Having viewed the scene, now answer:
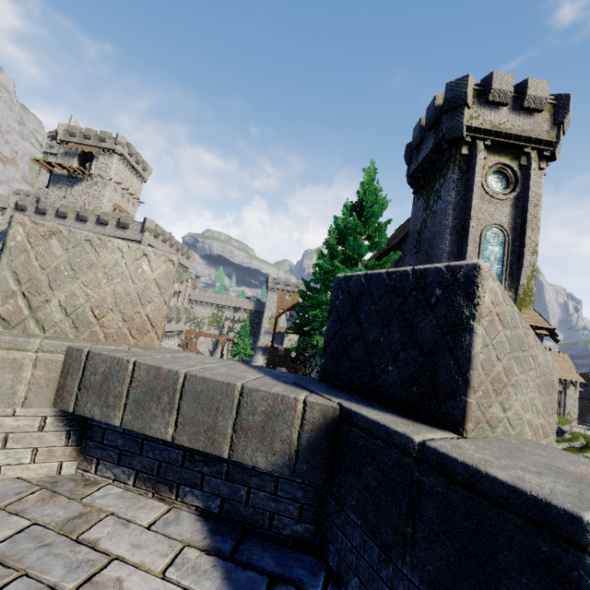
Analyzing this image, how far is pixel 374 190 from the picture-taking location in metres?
16.2

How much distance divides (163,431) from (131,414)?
300mm

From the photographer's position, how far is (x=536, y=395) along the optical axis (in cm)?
200

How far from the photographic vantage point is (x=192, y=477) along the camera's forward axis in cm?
226

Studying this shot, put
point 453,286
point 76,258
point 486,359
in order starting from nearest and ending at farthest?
point 486,359 → point 453,286 → point 76,258

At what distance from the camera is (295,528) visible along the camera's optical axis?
2068mm

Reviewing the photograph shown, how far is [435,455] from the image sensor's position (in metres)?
1.32

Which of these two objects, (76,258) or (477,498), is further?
(76,258)

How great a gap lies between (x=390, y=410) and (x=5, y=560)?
2301 millimetres

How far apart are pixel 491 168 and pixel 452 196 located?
3.10 metres

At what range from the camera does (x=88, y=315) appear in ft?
8.92

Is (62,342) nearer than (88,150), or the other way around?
(62,342)

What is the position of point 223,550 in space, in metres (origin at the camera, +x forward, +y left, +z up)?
(1.88, 0.46, -1.63)

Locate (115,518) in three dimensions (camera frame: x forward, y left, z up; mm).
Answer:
(2010, 1222, -1523)

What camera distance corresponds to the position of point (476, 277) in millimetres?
1685

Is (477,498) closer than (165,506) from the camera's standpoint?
Yes

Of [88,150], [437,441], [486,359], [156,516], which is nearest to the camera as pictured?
[437,441]

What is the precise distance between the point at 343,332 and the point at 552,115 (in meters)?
24.8

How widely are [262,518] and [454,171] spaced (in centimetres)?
2127

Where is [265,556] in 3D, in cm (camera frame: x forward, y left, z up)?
(190, 19, -168)

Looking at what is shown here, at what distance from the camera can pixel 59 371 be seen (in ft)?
7.84

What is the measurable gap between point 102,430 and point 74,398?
1.19 feet

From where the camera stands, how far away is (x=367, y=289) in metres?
2.38
